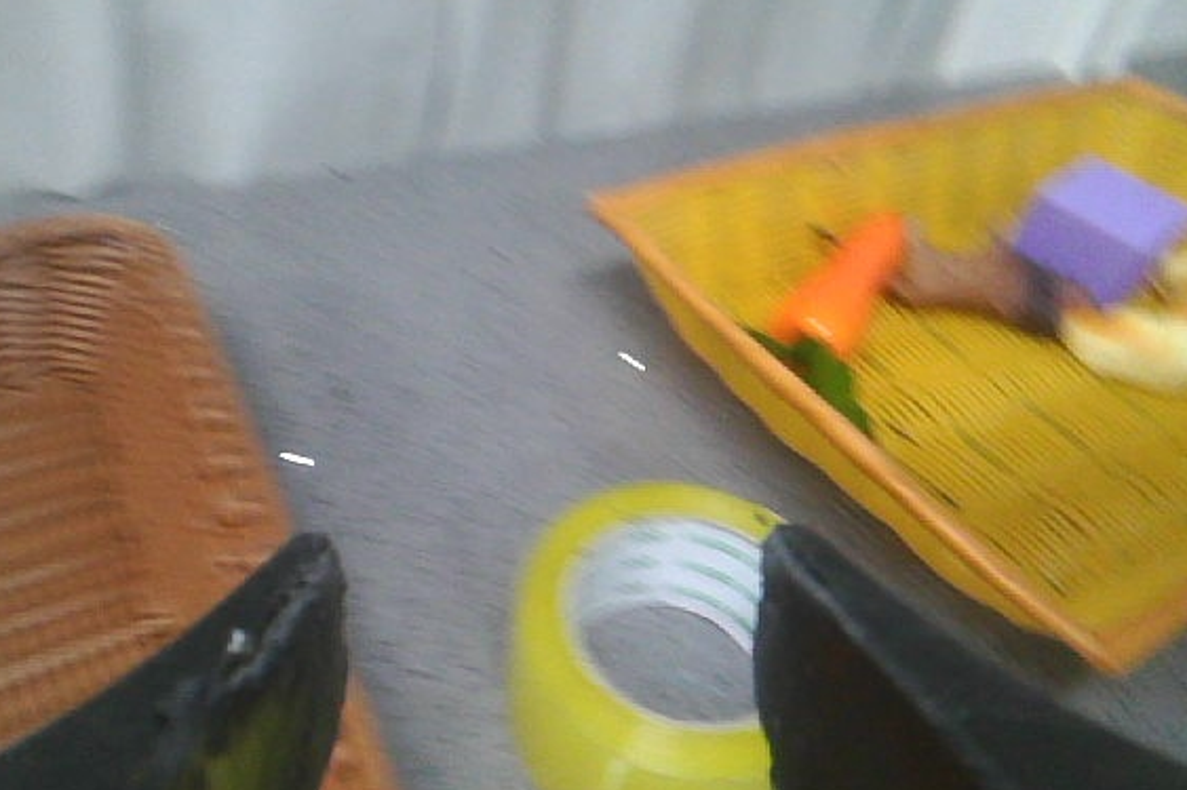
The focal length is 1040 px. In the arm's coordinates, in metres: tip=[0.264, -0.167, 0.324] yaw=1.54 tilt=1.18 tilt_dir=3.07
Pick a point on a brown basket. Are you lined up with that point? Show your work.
Brown basket: at (76, 494)
Spot straight below the gripper: below the image
Error right in the image ≈ -0.139 m
Error up in the image ≈ 0.177 m
Image right, in the arm's axes = (cos(yaw), sin(yaw)) = (cos(1.54), sin(1.54)) = (0.031, 1.000)
Image up, in the arm's axes = (-sin(yaw), cos(yaw)) = (-1.000, 0.031)
Move = error right · image right + error up · image up = -0.139 · (0.031, 1.000) + 0.177 · (-1.000, 0.031) = (-0.181, -0.134) m
Goal = tip + move = (0.264, -0.167) + (-0.181, -0.134) = (0.083, -0.301) m
Length of the move = √((-0.181)² + (-0.134)²) = 0.225 m
Lined up (within 0.02 m)? 0.225 ≥ 0.02, so no
